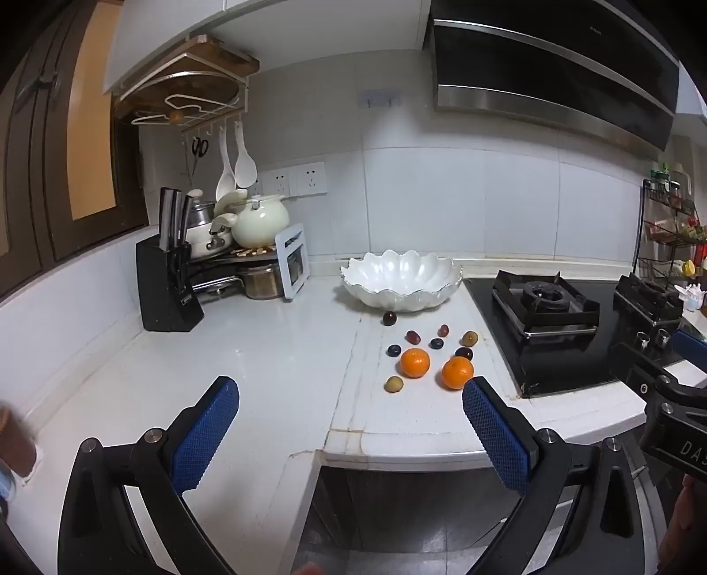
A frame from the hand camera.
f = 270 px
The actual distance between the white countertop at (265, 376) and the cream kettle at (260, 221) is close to 386 mm.
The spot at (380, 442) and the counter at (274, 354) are 259 mm apart.
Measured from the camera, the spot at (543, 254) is 685 mm away.
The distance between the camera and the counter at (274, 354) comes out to 467 mm.
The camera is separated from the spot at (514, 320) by 467 mm.
